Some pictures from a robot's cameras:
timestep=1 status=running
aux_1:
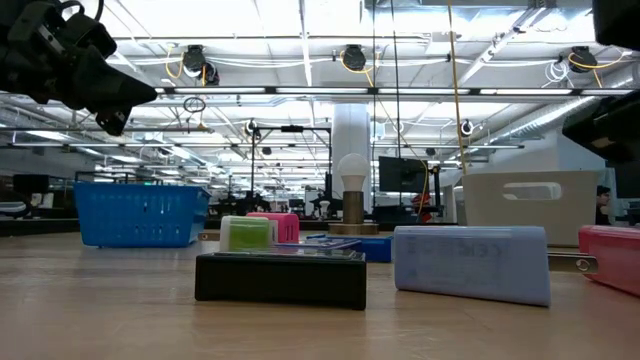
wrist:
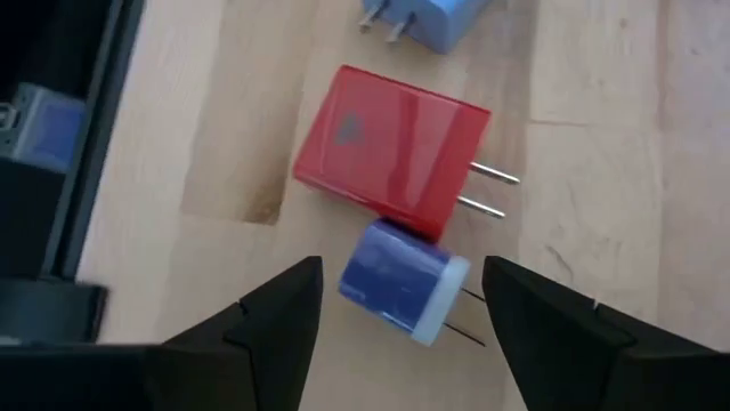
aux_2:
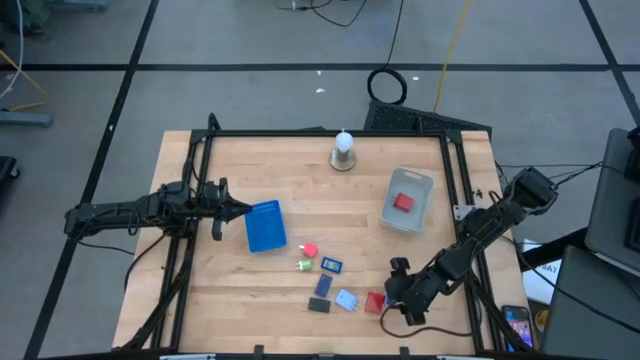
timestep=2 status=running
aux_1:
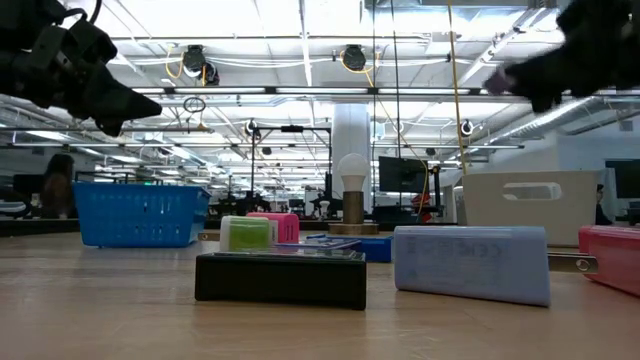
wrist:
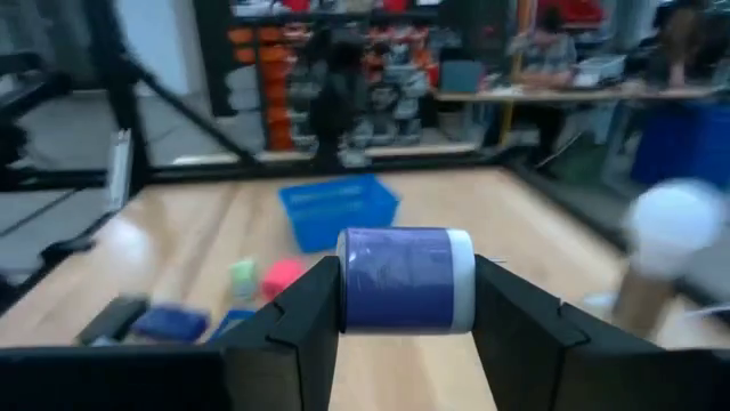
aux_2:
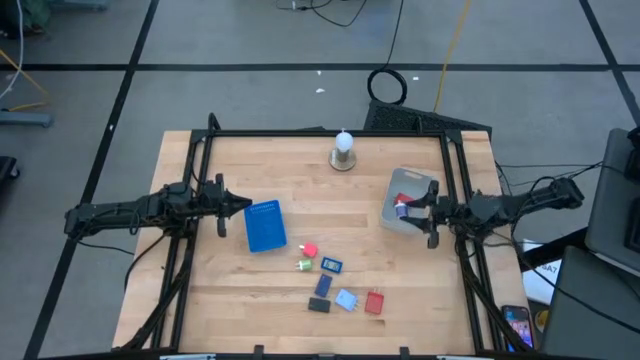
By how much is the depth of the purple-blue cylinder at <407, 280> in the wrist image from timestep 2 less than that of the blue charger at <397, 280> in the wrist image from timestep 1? 2.4 centimeters
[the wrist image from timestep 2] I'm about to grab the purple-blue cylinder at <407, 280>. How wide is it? 3.4 centimeters
